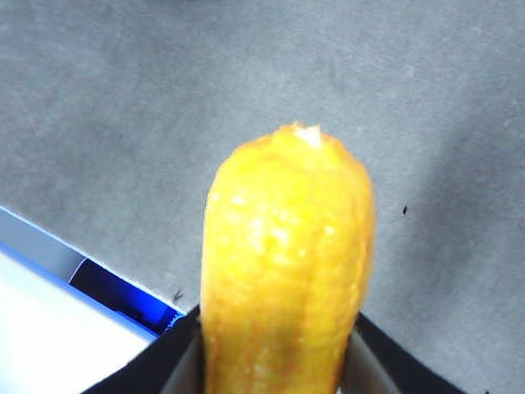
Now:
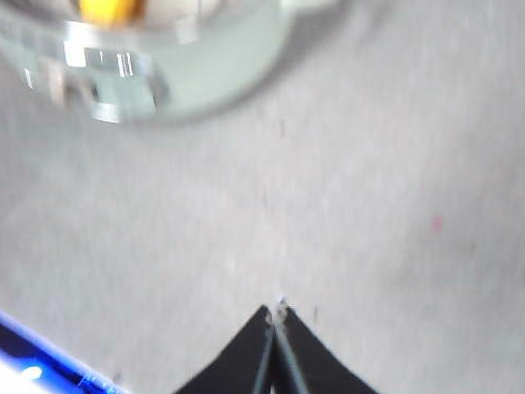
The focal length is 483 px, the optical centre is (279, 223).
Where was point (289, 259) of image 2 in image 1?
[366, 142]
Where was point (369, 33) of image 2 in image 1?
out of view
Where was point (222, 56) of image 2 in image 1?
out of view
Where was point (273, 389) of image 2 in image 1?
on the gripper
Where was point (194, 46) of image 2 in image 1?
out of view
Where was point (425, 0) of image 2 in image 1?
out of view
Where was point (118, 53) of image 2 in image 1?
out of view
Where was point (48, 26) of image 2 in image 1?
out of view
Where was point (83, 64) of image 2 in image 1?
out of view
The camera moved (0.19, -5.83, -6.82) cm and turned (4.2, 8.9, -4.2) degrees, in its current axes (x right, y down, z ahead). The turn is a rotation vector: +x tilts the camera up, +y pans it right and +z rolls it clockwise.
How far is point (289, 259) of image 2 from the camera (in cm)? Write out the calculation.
Match in image 1: (366, 142)
Lens distortion: small
Corrected for the turn = (366, 142) rotated by (-4.2, -8.9, 4.2) degrees = (294, 183)
Shift in y = 183 − 259 = -76 px
Pixels from centre = 183 − 223 = -40 px
Depth = (focal length × move down − pixels from centre × move ahead) / shift = (483 × (-5.83) − (-40) × (-6.82)) / (-76) = (-2815.89 − 272.8) / (-76) = -3088.69 / (-76) = 40.6 cm
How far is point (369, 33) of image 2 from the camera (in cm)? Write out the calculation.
Match in image 1: out of view, so can't triangulate
Depth ≈ 45.1 cm
